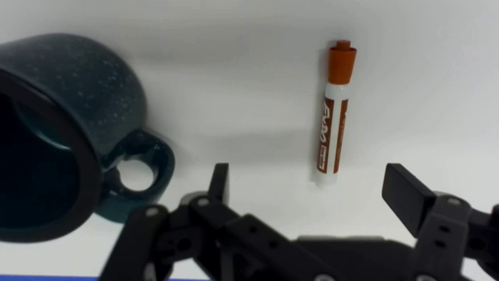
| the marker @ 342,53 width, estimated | 1.7 cm |
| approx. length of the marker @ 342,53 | 11.6 cm |
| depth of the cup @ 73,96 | 13.6 cm |
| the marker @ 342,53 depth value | 18.5 cm |
